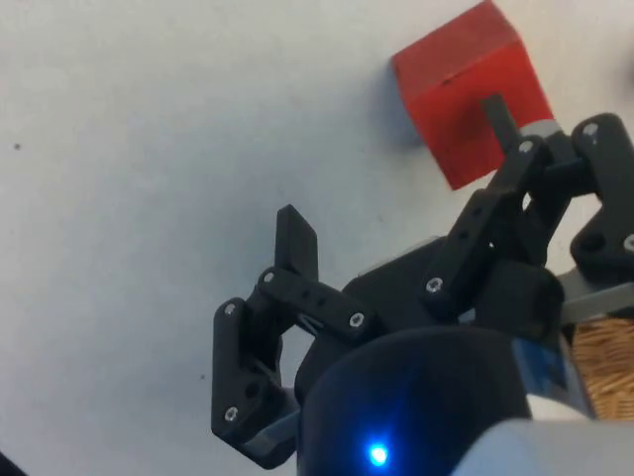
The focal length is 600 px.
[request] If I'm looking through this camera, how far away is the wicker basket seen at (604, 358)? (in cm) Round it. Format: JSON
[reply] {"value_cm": 34}
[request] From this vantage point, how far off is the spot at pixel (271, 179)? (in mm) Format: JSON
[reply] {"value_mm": 316}
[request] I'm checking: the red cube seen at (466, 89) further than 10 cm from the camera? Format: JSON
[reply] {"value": true}
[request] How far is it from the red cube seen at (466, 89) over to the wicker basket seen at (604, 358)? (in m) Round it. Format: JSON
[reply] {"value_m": 0.19}
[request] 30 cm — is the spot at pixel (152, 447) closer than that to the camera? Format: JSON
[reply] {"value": false}
